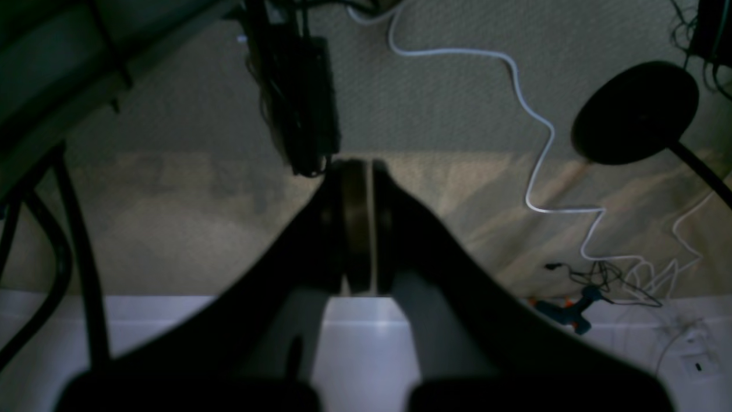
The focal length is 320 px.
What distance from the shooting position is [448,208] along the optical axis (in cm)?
74.9

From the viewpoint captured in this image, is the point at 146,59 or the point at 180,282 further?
the point at 180,282

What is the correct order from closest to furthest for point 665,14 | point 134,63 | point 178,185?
point 134,63 < point 665,14 < point 178,185

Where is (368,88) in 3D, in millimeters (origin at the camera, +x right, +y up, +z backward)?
(4, 201, -548)

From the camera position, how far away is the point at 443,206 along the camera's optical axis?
74.5 cm

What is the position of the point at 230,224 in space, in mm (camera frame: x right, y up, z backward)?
(-326, -44, -772)

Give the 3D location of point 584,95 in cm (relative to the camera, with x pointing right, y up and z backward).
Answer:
(39.5, 19.9, -57.2)

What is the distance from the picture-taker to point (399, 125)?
59.8 cm

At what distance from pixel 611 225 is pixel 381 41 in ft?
2.45

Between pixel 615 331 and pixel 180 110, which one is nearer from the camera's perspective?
pixel 180 110

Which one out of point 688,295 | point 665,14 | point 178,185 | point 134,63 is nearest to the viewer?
point 134,63

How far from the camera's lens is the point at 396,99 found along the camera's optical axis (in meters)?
0.56

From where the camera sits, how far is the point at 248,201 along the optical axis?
0.73 m

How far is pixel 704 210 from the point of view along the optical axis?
0.79 meters

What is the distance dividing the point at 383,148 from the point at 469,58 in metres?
0.22

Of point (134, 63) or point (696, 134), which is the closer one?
point (134, 63)

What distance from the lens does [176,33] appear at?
181mm

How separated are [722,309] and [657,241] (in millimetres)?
616

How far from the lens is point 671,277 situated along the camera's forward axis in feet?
3.25

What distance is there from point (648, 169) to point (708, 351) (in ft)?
3.04

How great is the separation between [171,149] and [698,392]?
174.8 cm

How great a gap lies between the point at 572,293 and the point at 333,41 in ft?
3.45

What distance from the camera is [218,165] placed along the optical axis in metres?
0.66
